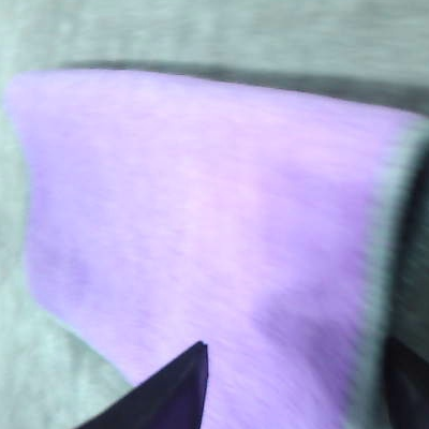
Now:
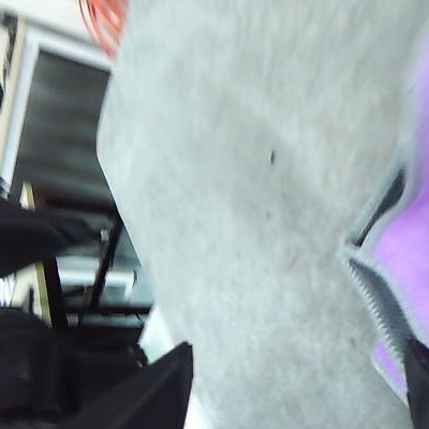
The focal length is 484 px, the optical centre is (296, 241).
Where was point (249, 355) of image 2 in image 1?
out of view
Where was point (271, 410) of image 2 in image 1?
[17, 403]
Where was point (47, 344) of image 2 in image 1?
out of view
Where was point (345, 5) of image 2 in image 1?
out of view
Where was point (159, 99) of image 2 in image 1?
out of view
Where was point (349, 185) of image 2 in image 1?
[16, 192]
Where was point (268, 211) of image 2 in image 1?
out of view
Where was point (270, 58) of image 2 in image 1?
out of view
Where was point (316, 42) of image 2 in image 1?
out of view
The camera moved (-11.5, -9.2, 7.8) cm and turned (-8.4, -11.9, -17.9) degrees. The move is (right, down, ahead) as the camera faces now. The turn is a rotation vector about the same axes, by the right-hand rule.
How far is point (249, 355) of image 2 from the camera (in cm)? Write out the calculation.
In image 1: out of view, so can't triangulate
Depth by eye ≈ 31.2 cm
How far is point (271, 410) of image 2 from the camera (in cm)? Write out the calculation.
In image 1: (17, 403)
Lens distortion: small
Corrected for the turn = (17, 403) rotated by (8.4, 11.9, 17.9) degrees = (121, 250)
Parallax in y = 250 - 410 = -160 px
Pixels from centre = 250 - 241 = 9 px
Depth = (focal length × move down - pixels from centre × move ahead) / parallax = (484 × (-9.2) - 9 × 7.8) / (-160) = (-4452.8 - 70.2) / (-160) = -4523 / (-160) = 28.3 cm
